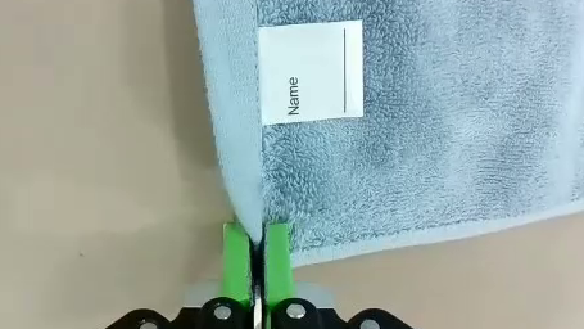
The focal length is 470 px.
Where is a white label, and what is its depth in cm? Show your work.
Pixel: (311, 76)
Endpoints: (259, 75), (362, 69)
Size in pixels = √((362 − 259)² + (75 − 69)²) = 103 px
True size ≈ 3.2 cm
Depth = focal length × true size / size in pixels = 470 × 3.2 / 103 = 14.6 cm
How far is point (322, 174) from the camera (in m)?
0.148
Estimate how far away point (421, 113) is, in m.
0.147
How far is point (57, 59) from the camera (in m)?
0.137
